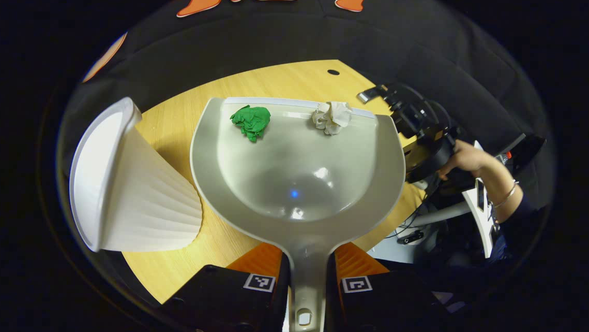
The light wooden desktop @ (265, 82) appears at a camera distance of 520 mm.
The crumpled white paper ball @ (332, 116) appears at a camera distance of 155 mm.
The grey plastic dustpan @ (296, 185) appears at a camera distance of 155 mm.
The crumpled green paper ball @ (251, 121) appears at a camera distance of 152 mm.
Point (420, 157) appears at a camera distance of 182 mm.
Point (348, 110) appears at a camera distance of 157 mm.
